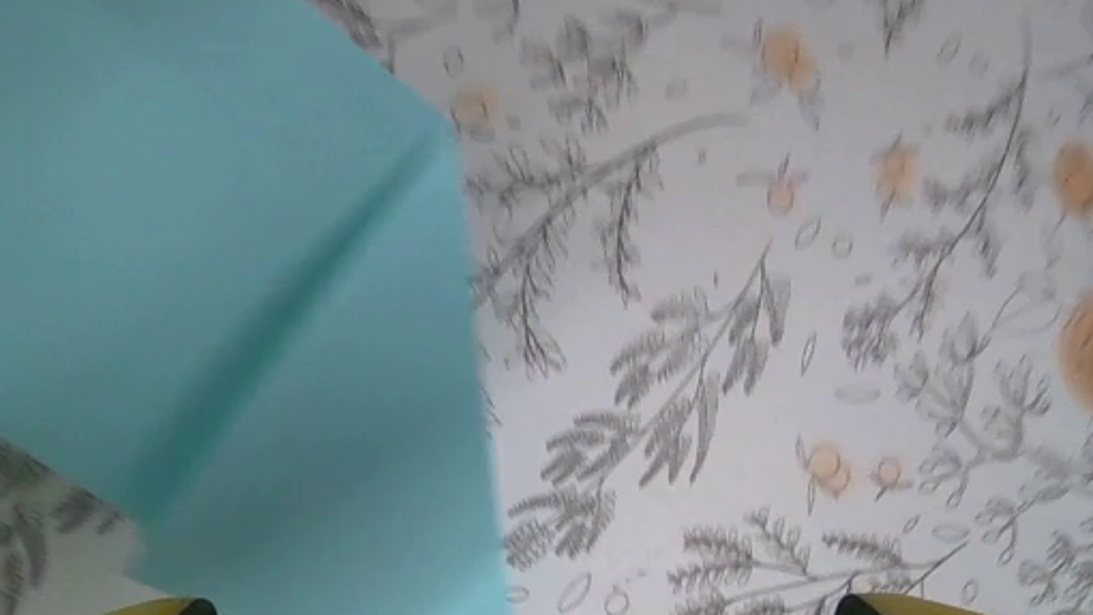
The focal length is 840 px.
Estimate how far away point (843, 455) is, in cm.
22.7
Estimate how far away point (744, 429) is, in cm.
22.1
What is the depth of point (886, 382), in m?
0.23
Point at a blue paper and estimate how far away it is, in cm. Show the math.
Pixel: (133, 211)
Opposite edges: (59, 470), (382, 70)
Span in the image = sqrt((382 - 59)^2 + (470 - 70)^2) = 514 px
Real span: about 8.9 cm
Distance from the camera = focal length * real span / span in the image = 840 * 8.9 / 514 = 14.5 cm
